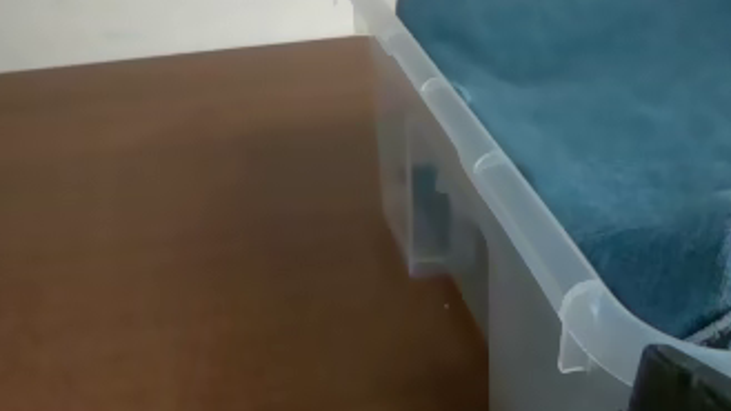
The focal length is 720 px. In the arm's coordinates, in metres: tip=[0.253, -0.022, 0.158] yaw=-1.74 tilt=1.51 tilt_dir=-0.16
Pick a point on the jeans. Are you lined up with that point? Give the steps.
Jeans: pixel (685, 85)
Spot straight below the gripper: below the image
Gap right in the image ~ 0.154 m
Gap up in the image ~ 0.190 m
Image right, in the arm's axes = (cos(yaw), sin(yaw)) = (cos(-1.74), sin(-1.74)) = (-0.168, -0.986)
Image up, in the arm's axes = (-sin(yaw), cos(yaw)) = (0.986, -0.168)
Move = gap right * image right + gap up * image up = 0.154 * (-0.168, -0.986) + 0.190 * (0.986, -0.168) = (0.161, -0.184) m
New position = tip + move = (0.253, -0.022) + (0.161, -0.184) = (0.414, -0.206) m
Length of the move = sqrt(0.161**2 + (-0.184)**2) = 0.244 m
Lined up (within 0.02 m)? 0.244 >= 0.02, so no
